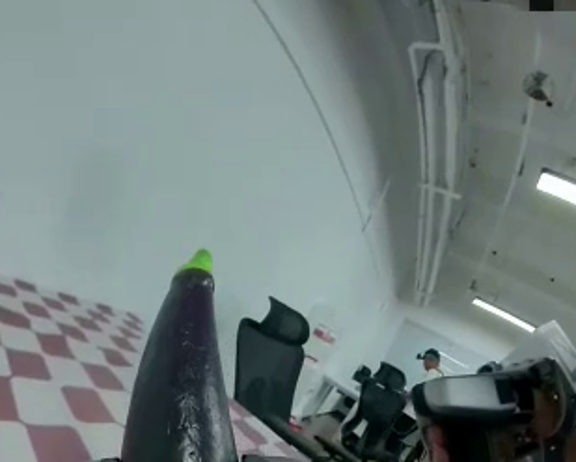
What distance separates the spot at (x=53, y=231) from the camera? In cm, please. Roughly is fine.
approx. 59 cm
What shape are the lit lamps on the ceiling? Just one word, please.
Rectangular
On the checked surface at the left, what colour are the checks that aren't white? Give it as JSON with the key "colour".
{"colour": "red"}
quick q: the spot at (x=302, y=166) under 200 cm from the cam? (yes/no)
yes
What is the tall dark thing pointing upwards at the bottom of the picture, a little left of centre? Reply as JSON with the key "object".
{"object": "eggplant"}
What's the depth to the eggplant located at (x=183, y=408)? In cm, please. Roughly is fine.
approx. 8 cm
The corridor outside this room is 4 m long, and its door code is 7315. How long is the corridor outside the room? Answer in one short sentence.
The corridor is 4 m long.
